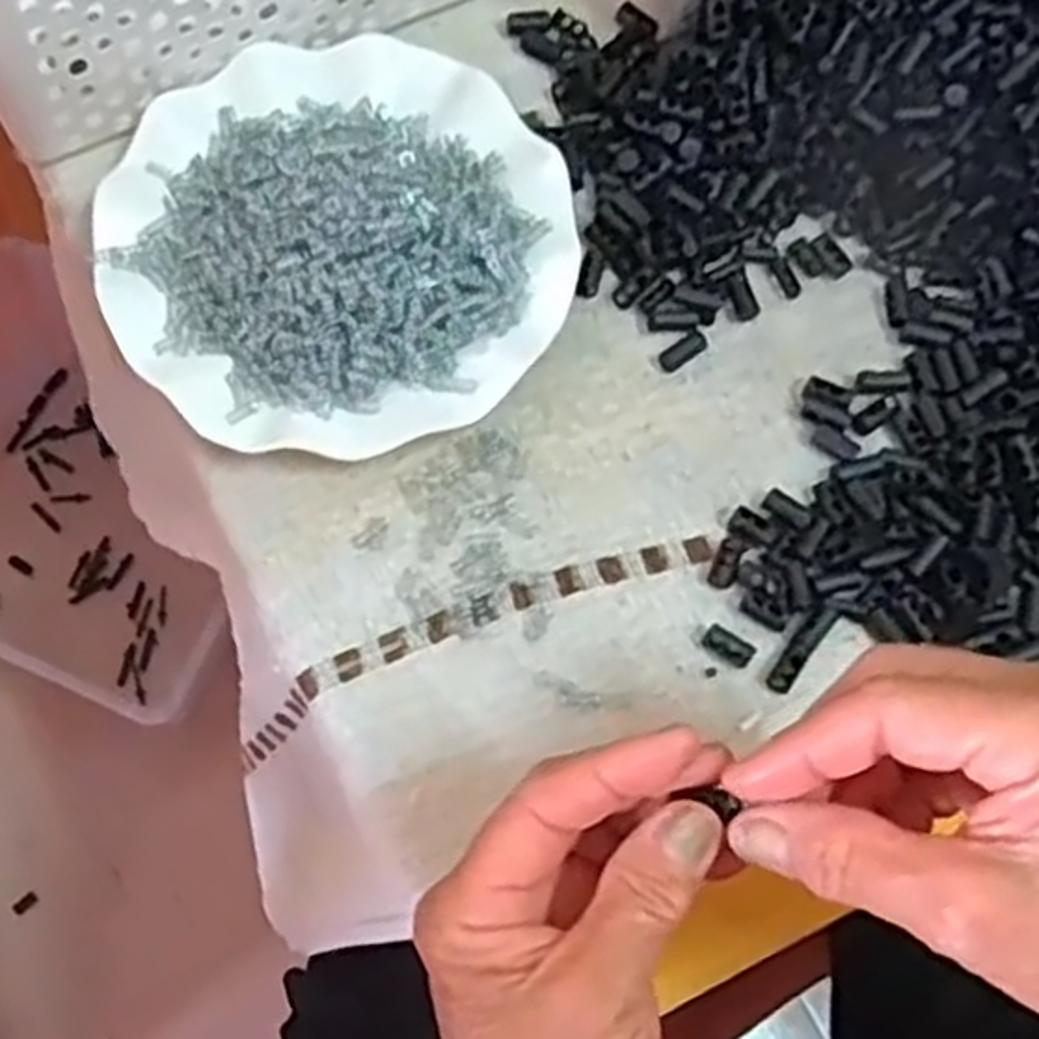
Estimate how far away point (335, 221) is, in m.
0.431
